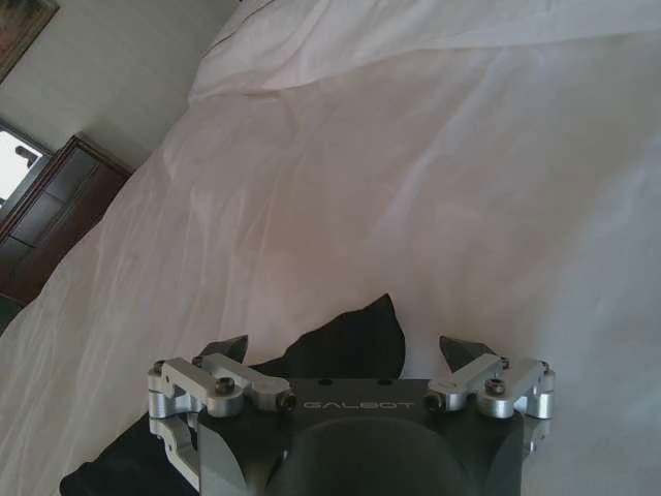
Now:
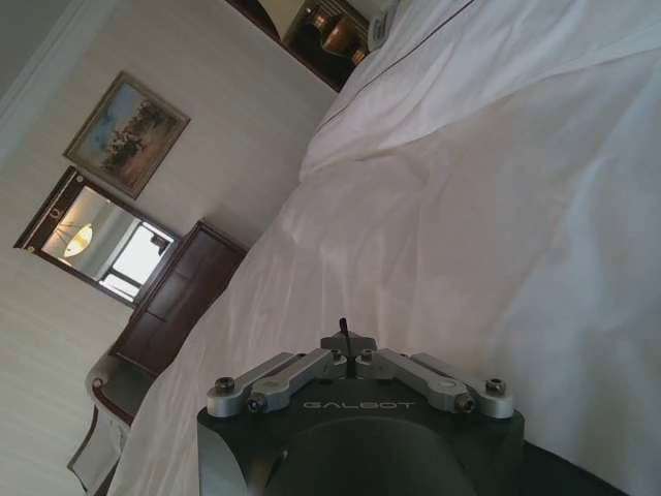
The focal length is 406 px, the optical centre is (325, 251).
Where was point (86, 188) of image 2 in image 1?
out of view
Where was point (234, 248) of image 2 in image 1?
[119, 170]
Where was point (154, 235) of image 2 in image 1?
[18, 145]
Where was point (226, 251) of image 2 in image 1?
[109, 173]
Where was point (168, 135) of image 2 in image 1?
[29, 23]
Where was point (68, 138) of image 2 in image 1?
out of view
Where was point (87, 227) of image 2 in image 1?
out of view
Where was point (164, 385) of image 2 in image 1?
[26, 323]
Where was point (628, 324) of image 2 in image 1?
[413, 326]
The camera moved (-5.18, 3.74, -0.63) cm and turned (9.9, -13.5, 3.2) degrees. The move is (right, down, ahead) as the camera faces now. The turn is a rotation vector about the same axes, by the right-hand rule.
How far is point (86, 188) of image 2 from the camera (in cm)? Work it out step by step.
In image 1: out of view, so can't triangulate
Depth by eye: about 312.7 cm
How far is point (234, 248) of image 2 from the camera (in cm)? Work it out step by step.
In image 1: (119, 170)
Lens distortion: small
With the camera's turn undone = (119, 170) rotated by (-9.9, 13.5, -3.2) degrees = (229, 253)
Shift in x = 229 - 234 = -5 px, too small to triangulate
Depth by eye: about 301.0 cm
